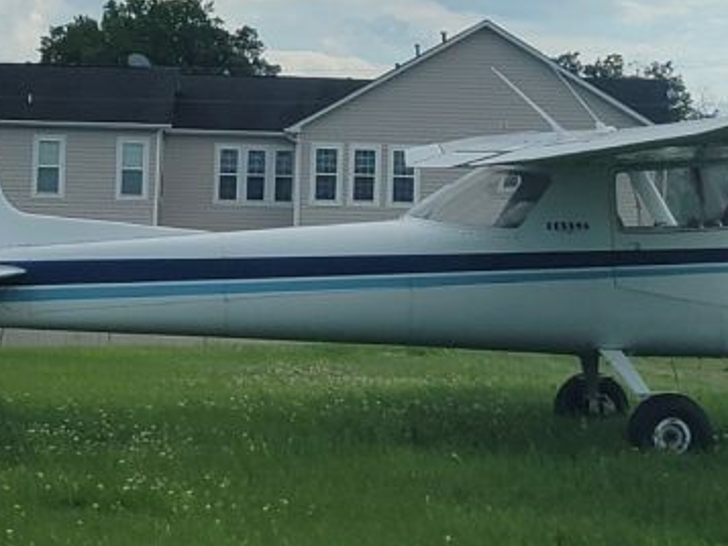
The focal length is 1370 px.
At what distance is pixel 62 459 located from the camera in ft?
30.4

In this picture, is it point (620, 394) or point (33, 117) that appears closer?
point (620, 394)

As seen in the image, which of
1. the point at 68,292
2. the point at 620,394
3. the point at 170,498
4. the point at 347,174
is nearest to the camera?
the point at 170,498

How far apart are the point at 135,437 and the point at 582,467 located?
11.1 feet

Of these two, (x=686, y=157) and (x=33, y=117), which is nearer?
(x=686, y=157)

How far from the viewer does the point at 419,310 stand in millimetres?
10487

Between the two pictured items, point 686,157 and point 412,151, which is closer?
point 686,157

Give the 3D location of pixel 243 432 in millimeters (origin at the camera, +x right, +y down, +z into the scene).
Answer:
(-917, 1222, 10525)

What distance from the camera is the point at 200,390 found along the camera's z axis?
14.0 meters

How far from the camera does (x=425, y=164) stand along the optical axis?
11.6m

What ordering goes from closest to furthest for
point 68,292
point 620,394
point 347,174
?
point 68,292, point 620,394, point 347,174

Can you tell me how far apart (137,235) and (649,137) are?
3.96 metres

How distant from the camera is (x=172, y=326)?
10.3 m

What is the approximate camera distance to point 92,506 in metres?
7.75

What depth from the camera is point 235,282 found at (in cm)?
1032

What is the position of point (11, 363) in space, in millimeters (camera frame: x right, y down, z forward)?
(-4425, 1136, 17410)

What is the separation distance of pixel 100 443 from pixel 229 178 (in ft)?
94.5

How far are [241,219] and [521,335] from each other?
2805 centimetres

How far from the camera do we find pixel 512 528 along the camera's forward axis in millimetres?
7180

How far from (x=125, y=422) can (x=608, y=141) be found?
445 centimetres

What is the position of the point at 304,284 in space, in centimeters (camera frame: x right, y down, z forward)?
(-45, 8, 1037)

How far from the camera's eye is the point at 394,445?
10.1 metres

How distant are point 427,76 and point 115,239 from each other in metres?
26.8
